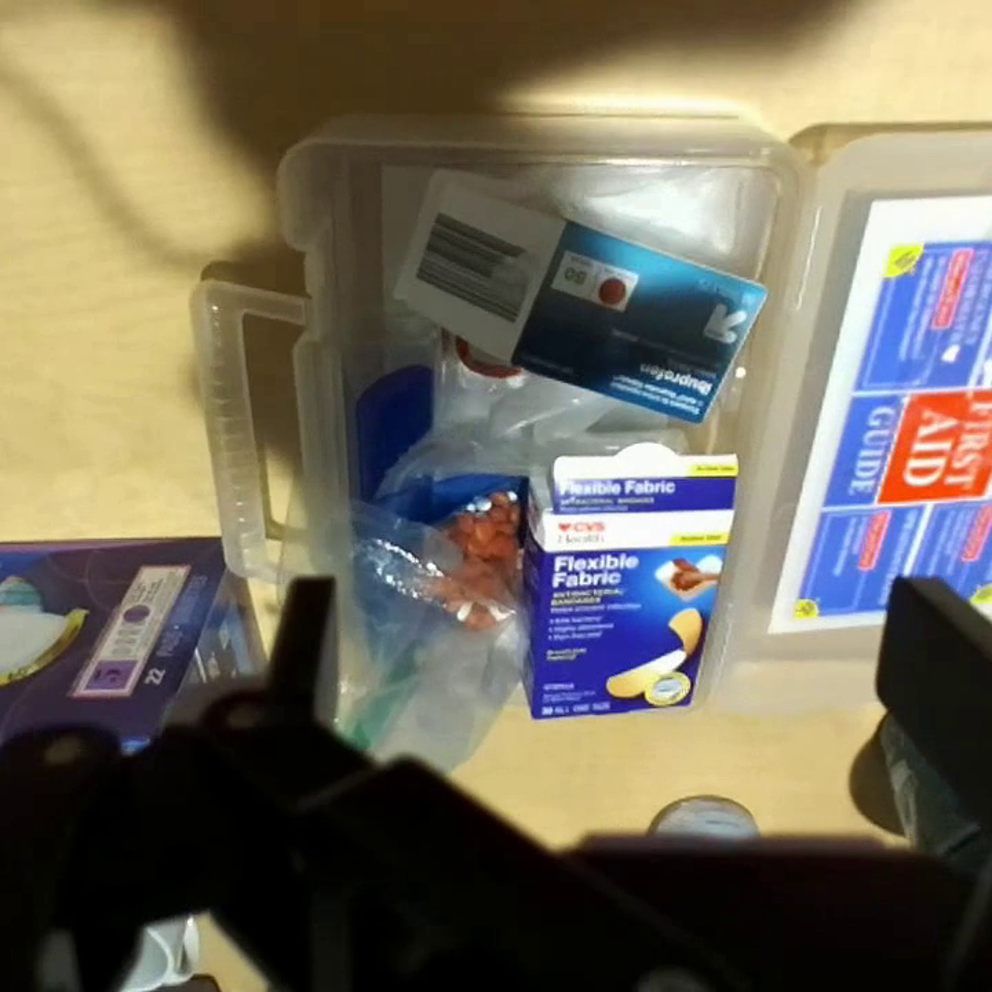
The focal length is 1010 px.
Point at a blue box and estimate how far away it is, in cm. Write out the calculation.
Location: (631, 511)
Edge pixels: (525, 575), (715, 591)
Span in the image = √((715 − 525)² + (591 − 575)²) = 191 px
Actual span ≈ 7.9 cm
Distance = focal length × actual span / span in the image = 1010 × 7.9 / 191 = 41.8 cm
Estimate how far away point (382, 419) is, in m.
0.41
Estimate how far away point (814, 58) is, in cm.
35.4
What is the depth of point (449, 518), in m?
0.42
